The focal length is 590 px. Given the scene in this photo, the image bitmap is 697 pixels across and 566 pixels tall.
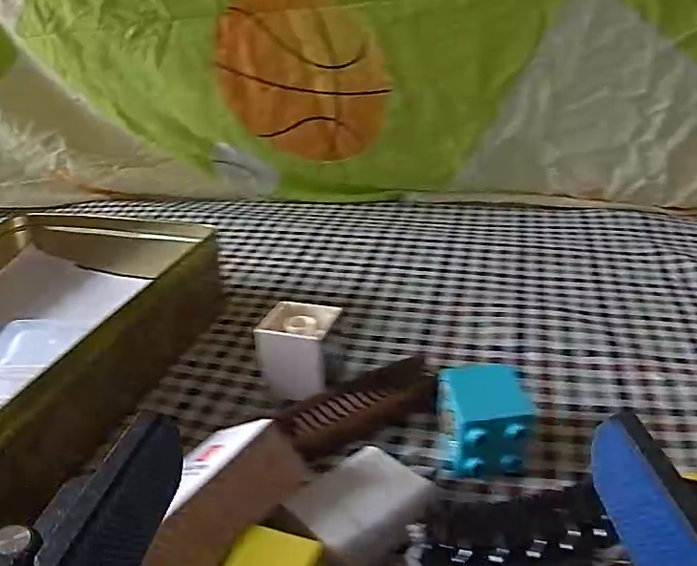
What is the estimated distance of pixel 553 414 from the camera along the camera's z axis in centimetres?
26.6

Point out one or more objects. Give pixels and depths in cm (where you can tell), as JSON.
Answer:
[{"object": "dark watch", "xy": [513, 547], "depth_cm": 15.4}, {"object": "white cube", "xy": [298, 346], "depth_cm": 26.7}, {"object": "blue block", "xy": [486, 420], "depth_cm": 22.1}, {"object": "red logo", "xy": [226, 499], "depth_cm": 18.4}, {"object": "clear plastic box", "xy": [26, 351]}, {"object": "gold tin tray", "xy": [150, 308], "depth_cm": 29.8}]

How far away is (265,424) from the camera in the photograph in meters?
0.209

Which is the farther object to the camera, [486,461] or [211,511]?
[486,461]

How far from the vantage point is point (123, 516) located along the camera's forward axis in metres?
0.085

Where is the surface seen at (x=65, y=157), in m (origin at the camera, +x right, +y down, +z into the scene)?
(-0.306, -0.131, 0.569)

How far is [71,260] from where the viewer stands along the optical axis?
1.438 ft

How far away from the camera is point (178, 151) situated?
21.58 inches

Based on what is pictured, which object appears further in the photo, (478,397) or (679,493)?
(478,397)

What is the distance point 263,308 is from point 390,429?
0.474 ft

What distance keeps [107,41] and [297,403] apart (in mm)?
416

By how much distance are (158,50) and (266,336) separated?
0.347m

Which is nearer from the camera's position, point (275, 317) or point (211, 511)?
point (211, 511)

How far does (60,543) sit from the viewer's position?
0.237ft

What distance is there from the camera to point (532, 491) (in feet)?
0.728

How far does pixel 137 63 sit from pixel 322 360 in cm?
37.9

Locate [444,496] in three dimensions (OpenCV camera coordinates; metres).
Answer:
(0.038, 0.086, 0.224)

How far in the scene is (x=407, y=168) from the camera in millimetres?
509
